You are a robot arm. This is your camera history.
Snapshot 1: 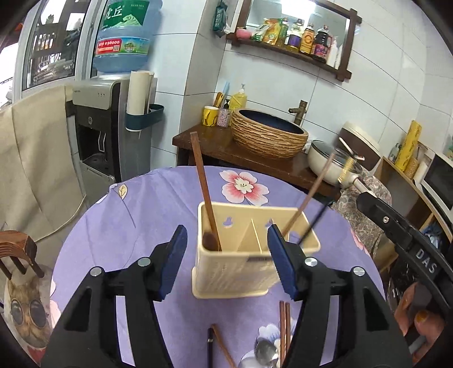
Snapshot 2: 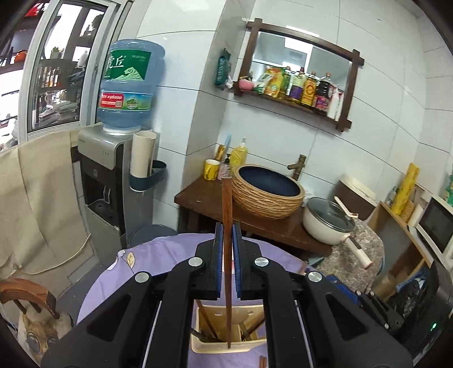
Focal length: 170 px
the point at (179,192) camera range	34.0 in
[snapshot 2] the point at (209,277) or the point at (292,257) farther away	The point at (292,257)
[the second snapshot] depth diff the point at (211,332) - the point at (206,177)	-31.2 in
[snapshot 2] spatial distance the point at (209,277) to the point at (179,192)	32.6 in
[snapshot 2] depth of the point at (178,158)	31.5 in
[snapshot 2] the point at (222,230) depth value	4.5 in
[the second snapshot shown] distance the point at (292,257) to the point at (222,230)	23.3 in
